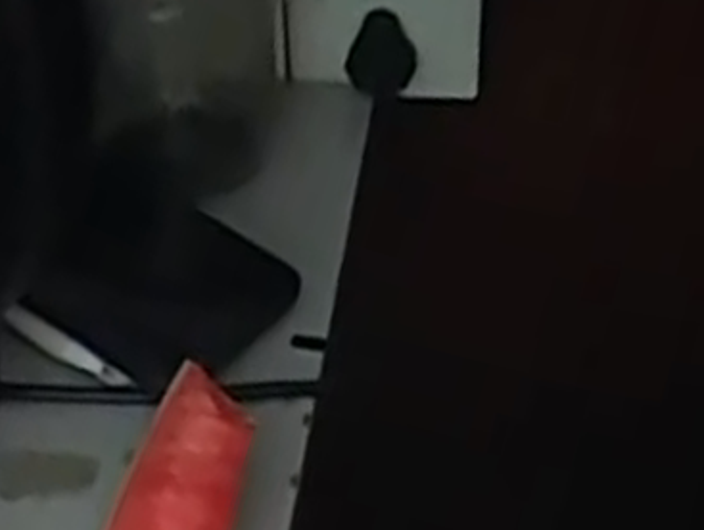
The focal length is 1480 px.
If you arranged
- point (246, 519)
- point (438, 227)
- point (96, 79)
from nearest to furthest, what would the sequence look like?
point (246, 519)
point (96, 79)
point (438, 227)

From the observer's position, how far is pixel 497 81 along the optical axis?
68.3 cm

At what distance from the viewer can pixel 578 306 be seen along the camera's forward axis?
767 millimetres

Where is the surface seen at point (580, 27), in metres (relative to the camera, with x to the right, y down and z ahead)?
(0.095, -0.098, 0.634)

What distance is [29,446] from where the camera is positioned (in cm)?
51.8

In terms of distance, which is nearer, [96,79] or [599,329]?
[96,79]

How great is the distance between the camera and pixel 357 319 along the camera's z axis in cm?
80.6

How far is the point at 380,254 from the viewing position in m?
0.760

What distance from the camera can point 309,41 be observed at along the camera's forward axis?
68.3cm

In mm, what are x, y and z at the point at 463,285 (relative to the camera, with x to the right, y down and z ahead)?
(57, 10, 766)

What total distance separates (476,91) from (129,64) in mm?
176

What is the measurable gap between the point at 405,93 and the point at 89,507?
0.919 feet

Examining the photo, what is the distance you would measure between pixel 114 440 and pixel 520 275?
290mm

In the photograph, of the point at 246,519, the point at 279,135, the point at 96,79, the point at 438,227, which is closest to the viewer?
the point at 246,519

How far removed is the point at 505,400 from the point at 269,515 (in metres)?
0.350

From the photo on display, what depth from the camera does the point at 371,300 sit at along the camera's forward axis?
0.790m

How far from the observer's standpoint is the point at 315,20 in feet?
2.206

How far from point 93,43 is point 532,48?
21.1 cm

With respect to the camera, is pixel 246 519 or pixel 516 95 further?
pixel 516 95

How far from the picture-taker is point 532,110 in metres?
0.678

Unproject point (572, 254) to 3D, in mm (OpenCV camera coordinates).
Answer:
(107, -5, 733)

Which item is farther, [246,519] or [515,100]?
[515,100]

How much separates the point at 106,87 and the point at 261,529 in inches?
7.67
